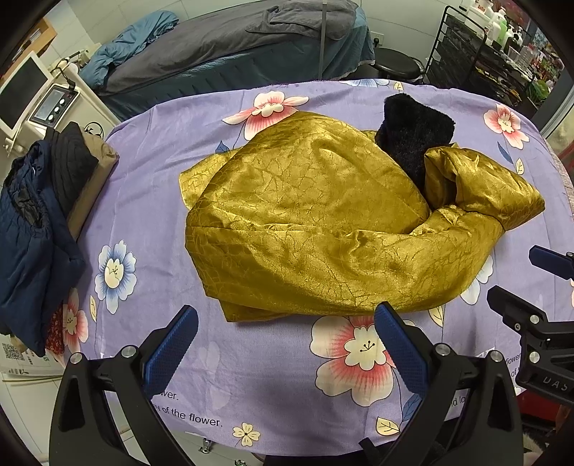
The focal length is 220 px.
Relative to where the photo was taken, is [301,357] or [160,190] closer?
[301,357]

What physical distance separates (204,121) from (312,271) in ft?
1.32

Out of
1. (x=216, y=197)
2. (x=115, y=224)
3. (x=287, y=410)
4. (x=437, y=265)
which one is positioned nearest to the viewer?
(x=437, y=265)

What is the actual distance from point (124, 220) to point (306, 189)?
1.214 ft

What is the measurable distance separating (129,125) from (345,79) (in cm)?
93.7

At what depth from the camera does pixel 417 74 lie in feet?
2.36

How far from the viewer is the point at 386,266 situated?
153mm

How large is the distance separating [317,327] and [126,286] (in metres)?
0.33

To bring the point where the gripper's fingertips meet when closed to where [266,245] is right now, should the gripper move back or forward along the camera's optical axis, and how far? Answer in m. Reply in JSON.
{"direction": "forward", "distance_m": 0.035}

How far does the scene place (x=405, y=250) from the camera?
0.15 metres

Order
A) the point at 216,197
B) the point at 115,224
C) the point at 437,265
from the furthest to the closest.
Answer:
the point at 115,224
the point at 216,197
the point at 437,265

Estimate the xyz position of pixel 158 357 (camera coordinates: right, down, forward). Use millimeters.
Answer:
(-49, 45, 66)

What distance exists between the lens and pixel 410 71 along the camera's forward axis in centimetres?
71.1

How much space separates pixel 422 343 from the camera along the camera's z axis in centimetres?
6.9

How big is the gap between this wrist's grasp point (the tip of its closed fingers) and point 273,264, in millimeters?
40

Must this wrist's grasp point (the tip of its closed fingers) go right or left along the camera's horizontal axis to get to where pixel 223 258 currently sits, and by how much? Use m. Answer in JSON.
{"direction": "left", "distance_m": 0.052}

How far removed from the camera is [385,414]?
0.717 ft

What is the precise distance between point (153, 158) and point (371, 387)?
0.57 meters

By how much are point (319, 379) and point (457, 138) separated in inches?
20.03

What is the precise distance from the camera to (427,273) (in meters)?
0.15

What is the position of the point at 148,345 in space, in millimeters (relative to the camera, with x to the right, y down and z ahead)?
(-56, 42, 69)

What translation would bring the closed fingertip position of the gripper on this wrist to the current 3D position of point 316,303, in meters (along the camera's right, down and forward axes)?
(0.024, 0.013, 0.036)

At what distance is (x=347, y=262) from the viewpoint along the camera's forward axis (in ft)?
0.53

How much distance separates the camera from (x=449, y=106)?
1.071 feet

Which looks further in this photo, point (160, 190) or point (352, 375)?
point (160, 190)

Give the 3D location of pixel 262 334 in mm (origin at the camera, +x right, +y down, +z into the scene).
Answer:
(-31, 123, 273)

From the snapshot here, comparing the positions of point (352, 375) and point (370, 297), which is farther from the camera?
point (352, 375)
